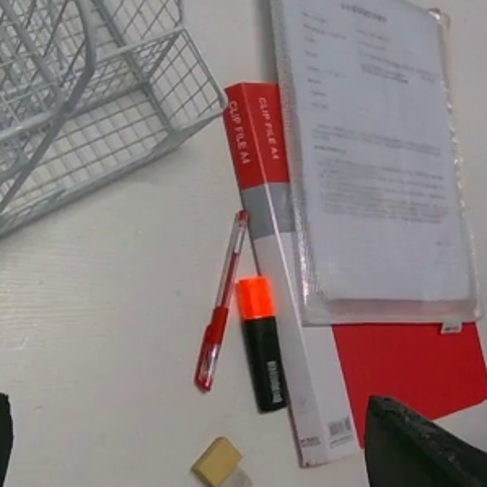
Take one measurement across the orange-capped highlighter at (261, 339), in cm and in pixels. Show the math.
Real span ≈ 10.5 cm
Opposite edges: (252, 277), (273, 411)
Span in pixels = √((273 - 252)² + (411 - 277)²) = 136 px
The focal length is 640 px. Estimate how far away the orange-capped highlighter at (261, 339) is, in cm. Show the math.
Distance from the camera = focal length × real span / span in pixels = 640 × 10.5 / 136 = 49.4 cm
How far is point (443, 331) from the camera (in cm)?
61.1
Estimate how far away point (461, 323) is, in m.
0.63
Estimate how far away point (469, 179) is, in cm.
66.7
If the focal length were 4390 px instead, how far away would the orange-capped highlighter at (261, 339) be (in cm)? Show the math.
Distance from the camera = focal length × real span / span in pixels = 4390 × 10.5 / 136 = 338.9 cm
